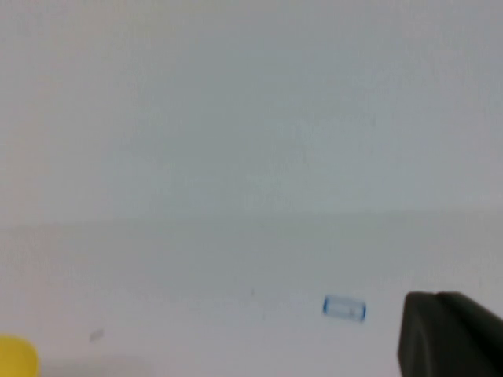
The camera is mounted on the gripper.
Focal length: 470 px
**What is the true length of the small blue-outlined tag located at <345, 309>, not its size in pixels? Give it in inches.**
Around 1.5 inches, longest side.

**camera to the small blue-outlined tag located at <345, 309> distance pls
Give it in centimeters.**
The depth is 43.2 centimeters.

